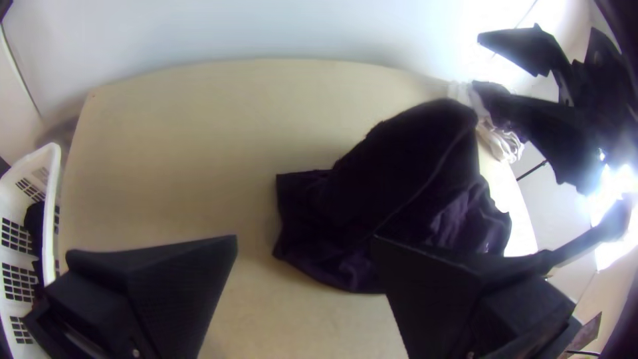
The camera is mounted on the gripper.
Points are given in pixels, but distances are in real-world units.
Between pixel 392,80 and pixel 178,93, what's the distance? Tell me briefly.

The distance of pixel 392,80 from pixel 178,93 is about 52.3 cm.

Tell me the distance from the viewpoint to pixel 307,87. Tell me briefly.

Pixel 307,87 is at a depth of 44.7 cm.

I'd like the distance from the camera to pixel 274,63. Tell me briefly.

Pixel 274,63 is at a depth of 46.0 cm.

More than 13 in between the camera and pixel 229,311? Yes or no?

No

